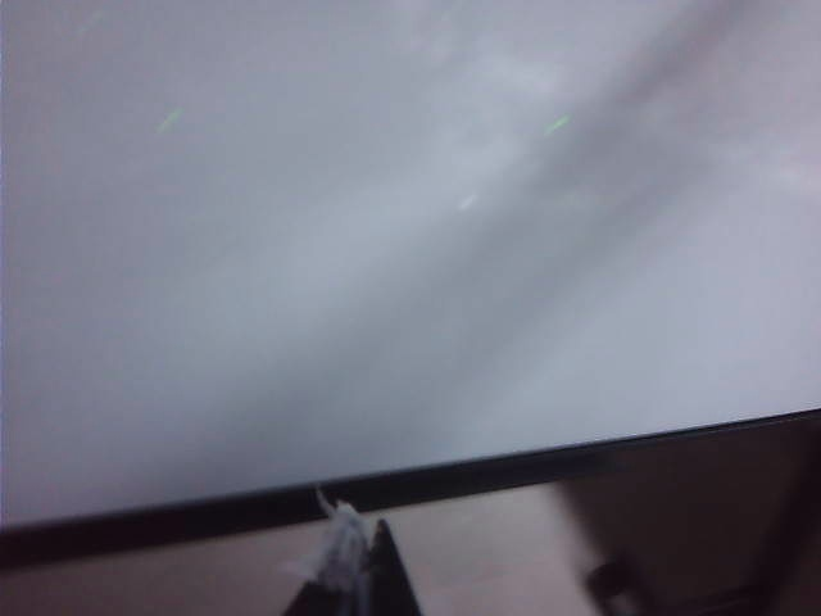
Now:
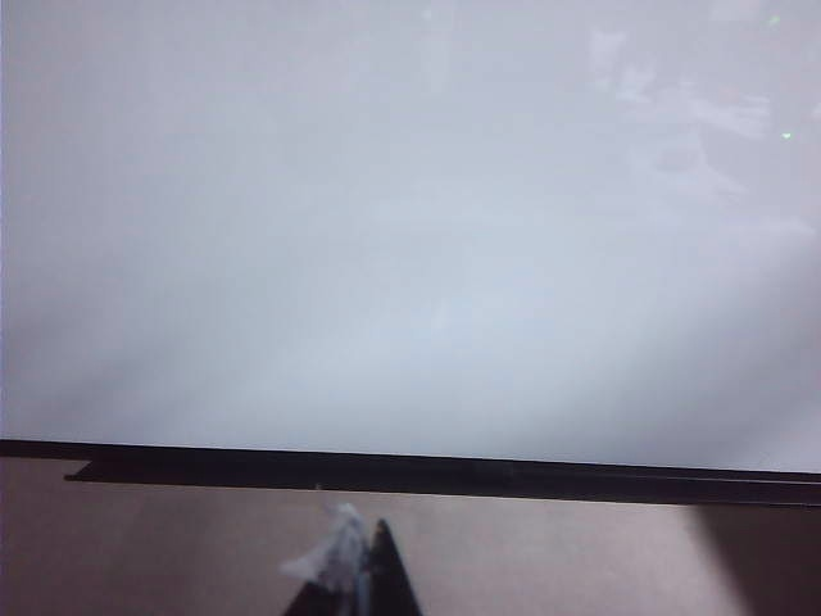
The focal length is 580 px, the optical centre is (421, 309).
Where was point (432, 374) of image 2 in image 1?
[230, 424]
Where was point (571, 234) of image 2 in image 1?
[341, 283]
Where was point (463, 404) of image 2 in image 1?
[267, 447]
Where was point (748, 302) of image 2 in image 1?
[512, 321]
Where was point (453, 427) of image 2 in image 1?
[261, 469]
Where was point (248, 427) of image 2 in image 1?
[37, 506]
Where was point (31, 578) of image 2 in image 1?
out of view
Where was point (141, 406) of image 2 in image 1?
out of view
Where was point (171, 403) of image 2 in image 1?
out of view
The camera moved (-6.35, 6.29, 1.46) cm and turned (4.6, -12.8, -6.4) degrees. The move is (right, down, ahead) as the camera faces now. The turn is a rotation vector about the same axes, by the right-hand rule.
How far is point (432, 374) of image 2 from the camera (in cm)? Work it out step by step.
Same point in image 1: (230, 424)
Lens distortion: small
With the camera's turn undone = (230, 424) rotated by (-4.6, 12.8, 6.4) degrees = (350, 452)
Disparity in x = 350 − 432 = -82 px
Pixels from centre = 350 − 421 = -71 px
Depth = (focal length × move right − pixels from centre × move ahead) ÷ disparity = (580 × (-6.35) − (-71) × 1.46) ÷ (-82) = (-3683 − (-103.66)) ÷ (-82) = -3579.34 ÷ (-82) = 43.7 cm
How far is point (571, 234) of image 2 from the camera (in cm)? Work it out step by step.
Same point in image 1: (341, 283)
Lens distortion: small
With the camera's turn undone = (341, 283) rotated by (-4.6, 12.8, 6.4) degrees = (472, 328)
Disparity in x = 472 − 571 = -99 px
Pixels from centre = 472 − 421 = 51 px
Depth = (focal length × move right − pixels from centre × move ahead) ÷ disparity = (580 × (-6.35) − 51 × 1.46) ÷ (-99) = (-3683 − 74.46) ÷ (-99) = -3757.46 ÷ (-99) = 38.0 cm
